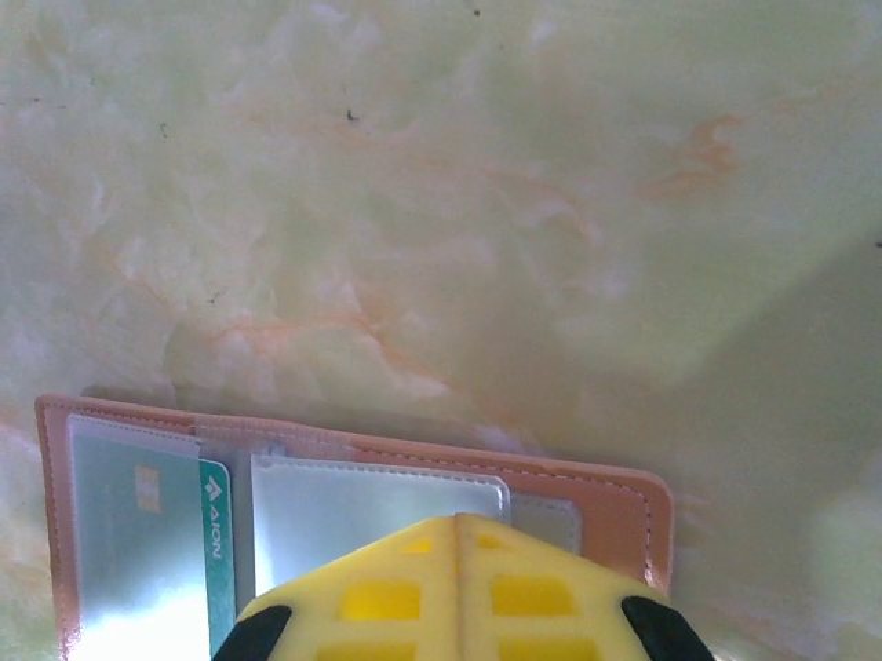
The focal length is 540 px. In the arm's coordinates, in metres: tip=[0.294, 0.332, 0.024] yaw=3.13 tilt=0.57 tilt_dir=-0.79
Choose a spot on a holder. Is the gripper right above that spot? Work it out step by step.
Holder: pixel (593, 496)
Going straight down, the gripper lands at: (478, 518)
Gap right in the image ≈ 0.023 m
Gap up in the image ≈ 0.008 m
Image right, in the arm's axes = (cos(yaw), sin(yaw)) = (cos(3.13), sin(3.13)) = (-1.000, 0.012)
Image up, in the arm's axes = (-sin(yaw), cos(yaw)) = (-0.012, -1.000)
Move = gap right × image right + gap up × image up = 0.023 × (-1.000, 0.012) + 0.008 × (-0.012, -1.000) = (-0.023, -0.008) m
Target = tip + move = (0.294, 0.332) + (-0.023, -0.008) = (0.271, 0.324) m
Length of the move = √((-0.023)² + (-0.008)²) = 0.024 m
Lined up (within 0.02 m)? 0.024 ≥ 0.02, so no
